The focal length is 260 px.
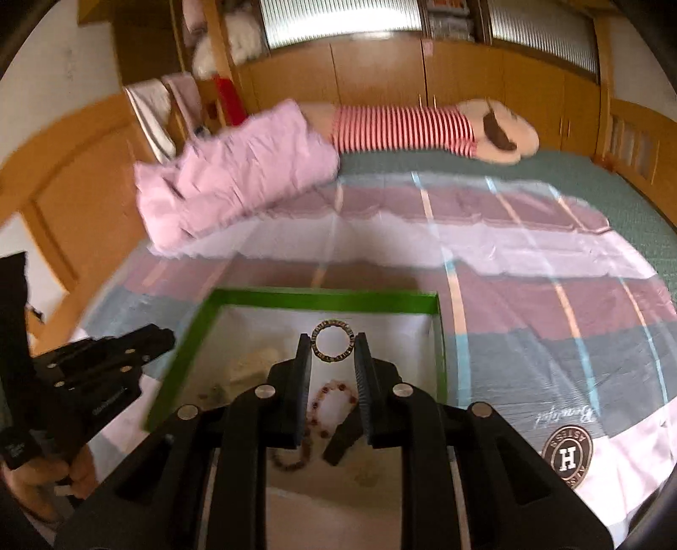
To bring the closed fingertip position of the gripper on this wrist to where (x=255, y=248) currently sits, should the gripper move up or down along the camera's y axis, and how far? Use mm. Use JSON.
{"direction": "up", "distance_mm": 88}

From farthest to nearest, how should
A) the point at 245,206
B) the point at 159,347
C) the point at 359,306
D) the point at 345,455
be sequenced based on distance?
the point at 245,206 → the point at 359,306 → the point at 345,455 → the point at 159,347

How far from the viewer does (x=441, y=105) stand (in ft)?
2.931

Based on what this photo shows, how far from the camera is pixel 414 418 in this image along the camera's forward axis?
0.066 meters

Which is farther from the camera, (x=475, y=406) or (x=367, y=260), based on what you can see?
(x=367, y=260)

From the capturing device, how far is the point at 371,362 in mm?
99

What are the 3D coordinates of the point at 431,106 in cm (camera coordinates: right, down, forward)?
(42.0, -73.5, 90.6)

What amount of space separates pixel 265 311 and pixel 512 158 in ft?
2.877

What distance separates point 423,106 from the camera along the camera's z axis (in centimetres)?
91.7

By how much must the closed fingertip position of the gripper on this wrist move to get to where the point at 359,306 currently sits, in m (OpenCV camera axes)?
(0.026, -0.002, 0.155)

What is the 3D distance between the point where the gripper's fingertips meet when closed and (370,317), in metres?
0.167

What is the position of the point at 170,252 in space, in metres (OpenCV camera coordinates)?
(-0.404, -0.056, 0.548)

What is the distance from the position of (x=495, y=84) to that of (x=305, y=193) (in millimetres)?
1015

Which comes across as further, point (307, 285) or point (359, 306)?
point (307, 285)

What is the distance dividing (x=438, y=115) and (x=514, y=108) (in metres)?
0.482

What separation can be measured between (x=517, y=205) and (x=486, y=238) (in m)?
0.194

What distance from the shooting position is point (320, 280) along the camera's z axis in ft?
1.315

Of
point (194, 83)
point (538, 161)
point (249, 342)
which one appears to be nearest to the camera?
point (249, 342)

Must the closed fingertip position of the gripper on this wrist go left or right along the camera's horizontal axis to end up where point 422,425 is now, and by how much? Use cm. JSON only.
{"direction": "right", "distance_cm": 2.4}

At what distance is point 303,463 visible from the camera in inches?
8.10

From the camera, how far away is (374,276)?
0.388 meters

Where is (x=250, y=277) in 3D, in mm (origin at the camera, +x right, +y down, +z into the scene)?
(-144, 4, 430)

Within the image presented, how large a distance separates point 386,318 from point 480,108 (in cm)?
91.6

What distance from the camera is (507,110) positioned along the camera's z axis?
677 mm

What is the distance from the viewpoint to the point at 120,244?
51.0 cm

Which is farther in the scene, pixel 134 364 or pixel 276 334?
pixel 276 334

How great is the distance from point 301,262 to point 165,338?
0.958 ft
